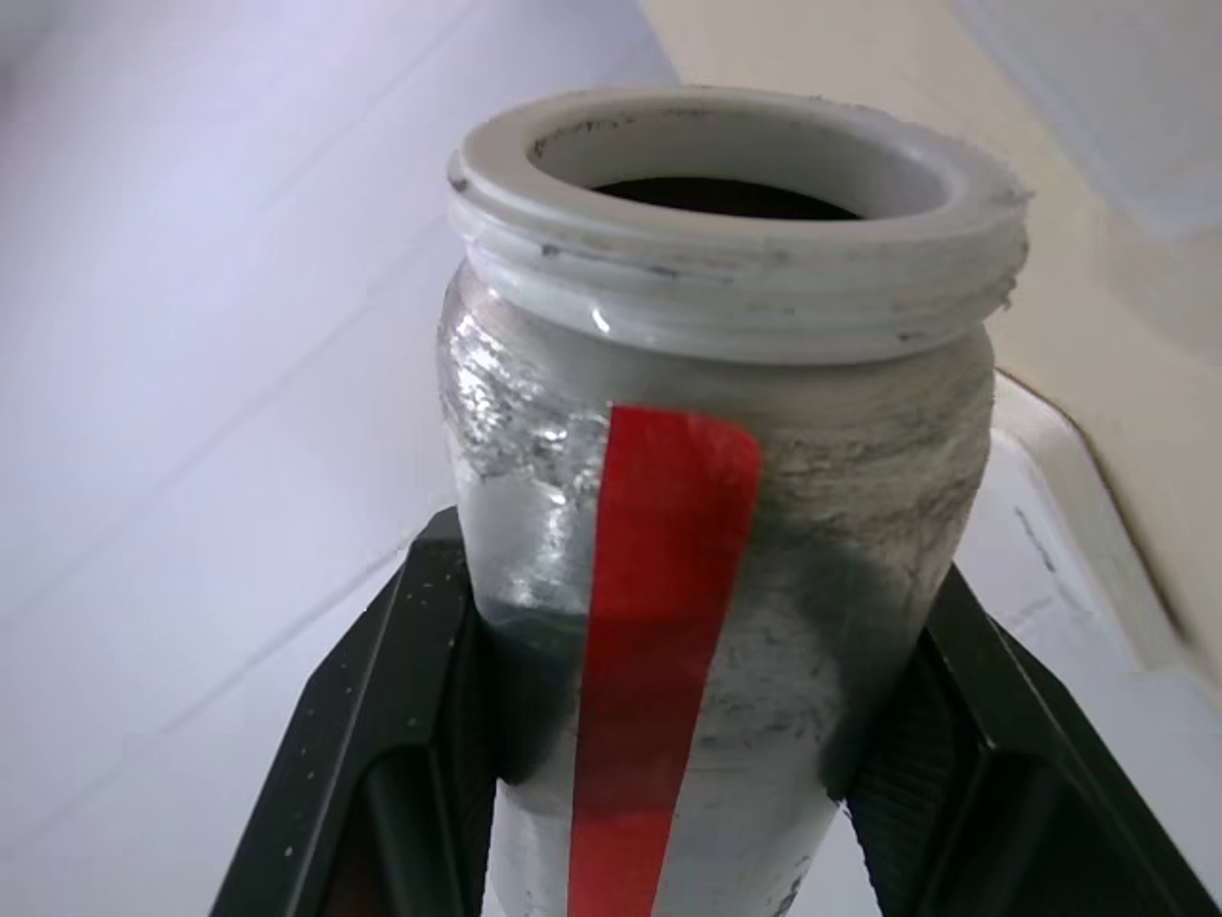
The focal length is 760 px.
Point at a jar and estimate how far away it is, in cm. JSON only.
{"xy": [778, 268], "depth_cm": 4.9}
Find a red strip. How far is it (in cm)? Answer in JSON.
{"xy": [680, 472], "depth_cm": 5.3}
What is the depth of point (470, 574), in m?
0.070
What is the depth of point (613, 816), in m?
0.072
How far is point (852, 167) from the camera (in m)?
0.064
